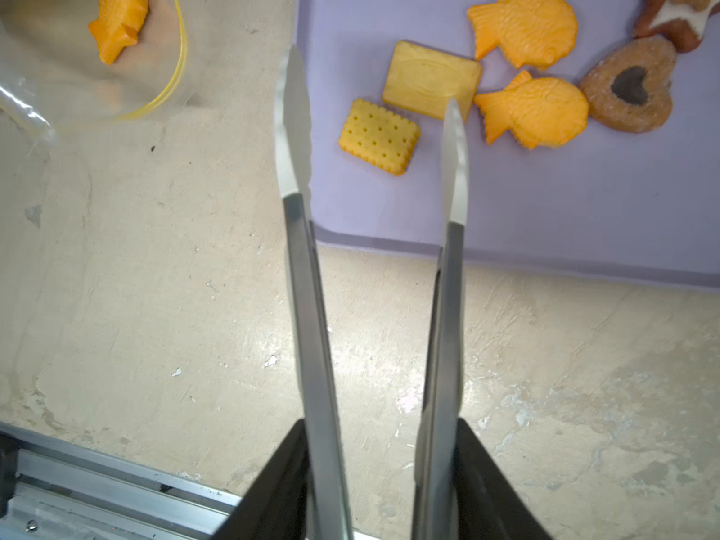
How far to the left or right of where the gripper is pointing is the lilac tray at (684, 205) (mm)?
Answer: Approximately 187 millimetres to the right.
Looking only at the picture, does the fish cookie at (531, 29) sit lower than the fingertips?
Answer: No.
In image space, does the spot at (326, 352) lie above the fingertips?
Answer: Yes.
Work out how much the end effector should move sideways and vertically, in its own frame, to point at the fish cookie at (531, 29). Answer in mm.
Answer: Go 86 millimetres to the right and 125 millimetres up.
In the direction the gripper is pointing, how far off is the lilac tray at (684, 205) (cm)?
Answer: That'd be 12.4 centimetres.
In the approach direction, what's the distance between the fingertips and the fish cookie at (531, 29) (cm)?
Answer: It's 15.6 centimetres.
